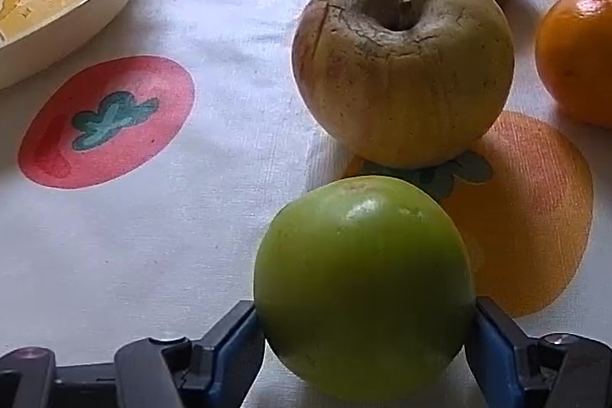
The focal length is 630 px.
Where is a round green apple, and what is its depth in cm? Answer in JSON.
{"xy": [365, 284], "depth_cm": 12.0}
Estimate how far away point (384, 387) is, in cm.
12.7
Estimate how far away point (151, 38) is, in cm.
28.5
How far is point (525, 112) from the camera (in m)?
0.238
